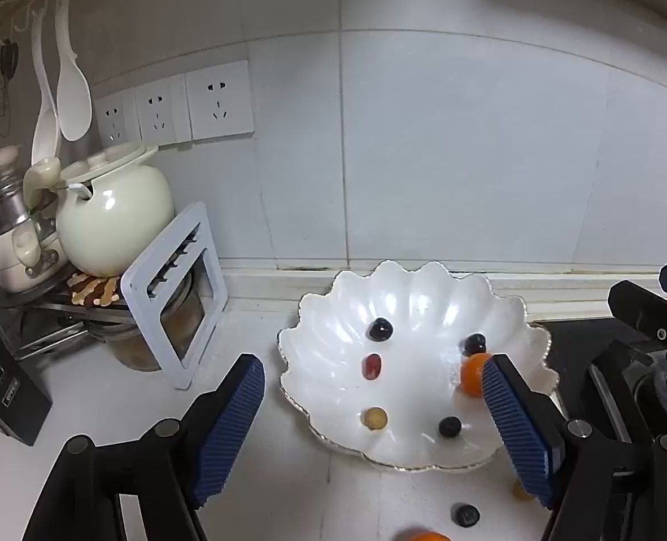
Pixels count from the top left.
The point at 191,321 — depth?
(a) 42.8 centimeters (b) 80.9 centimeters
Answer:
(a) 42.8 centimeters
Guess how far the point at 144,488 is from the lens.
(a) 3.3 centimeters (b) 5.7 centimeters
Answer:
(b) 5.7 centimeters
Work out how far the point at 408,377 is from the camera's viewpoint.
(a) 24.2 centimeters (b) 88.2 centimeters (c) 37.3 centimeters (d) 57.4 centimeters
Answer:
(c) 37.3 centimeters
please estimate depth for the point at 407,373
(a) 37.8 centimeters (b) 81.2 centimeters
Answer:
(a) 37.8 centimeters
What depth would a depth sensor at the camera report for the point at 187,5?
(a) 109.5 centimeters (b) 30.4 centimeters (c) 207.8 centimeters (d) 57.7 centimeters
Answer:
(b) 30.4 centimeters
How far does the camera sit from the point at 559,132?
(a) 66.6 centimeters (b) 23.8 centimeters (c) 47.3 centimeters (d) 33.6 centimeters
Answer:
(d) 33.6 centimeters
